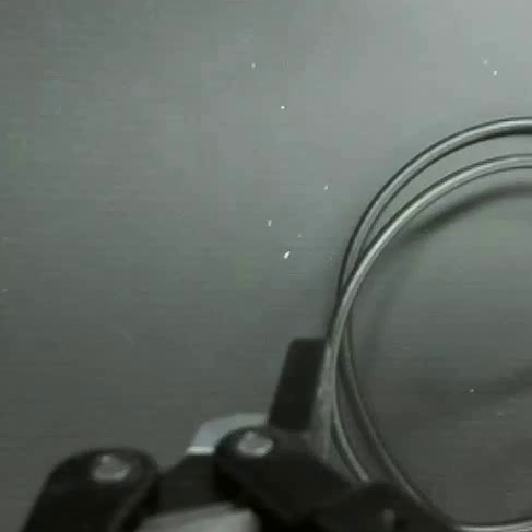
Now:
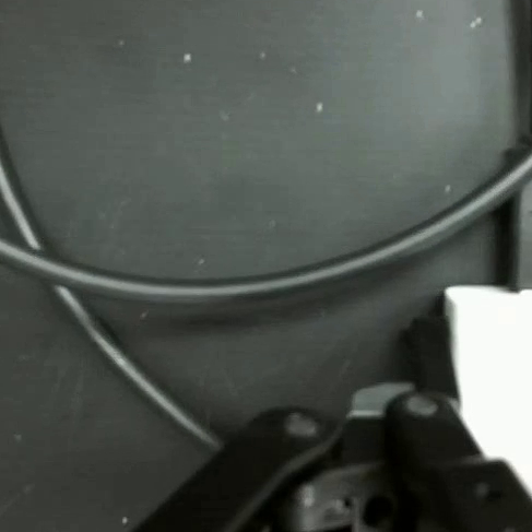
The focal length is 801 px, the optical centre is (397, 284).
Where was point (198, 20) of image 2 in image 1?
[472, 369]
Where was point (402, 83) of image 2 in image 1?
out of view
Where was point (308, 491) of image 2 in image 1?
on the gripper
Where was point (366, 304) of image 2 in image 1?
out of view
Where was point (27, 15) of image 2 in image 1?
[384, 396]
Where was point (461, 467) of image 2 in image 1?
on the gripper
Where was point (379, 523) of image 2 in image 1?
on the gripper
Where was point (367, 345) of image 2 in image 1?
out of view
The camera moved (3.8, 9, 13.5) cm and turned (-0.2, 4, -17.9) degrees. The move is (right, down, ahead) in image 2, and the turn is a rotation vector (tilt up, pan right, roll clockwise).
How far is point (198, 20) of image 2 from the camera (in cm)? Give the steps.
Same point in image 1: (472, 369)
Lens distortion: small
Corrected for the turn = (472, 369) rotated by (0.2, -4, 17.9) degrees = (388, 376)
Parallax in y = 376 - 20 = 356 px
Pixels from centre = 376 - 284 = 92 px
Depth = (focal length * move down - pixels from centre * move ahead) / parallax = (801 * 9 - 92 * 13.5) / 356 = (7209 - 1242) / 356 = 5967 / 356 = 16.8 cm
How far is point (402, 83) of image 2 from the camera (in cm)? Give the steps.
Same point in image 1: out of view, so can't triangulate
Estimated depth ~ 17.1 cm
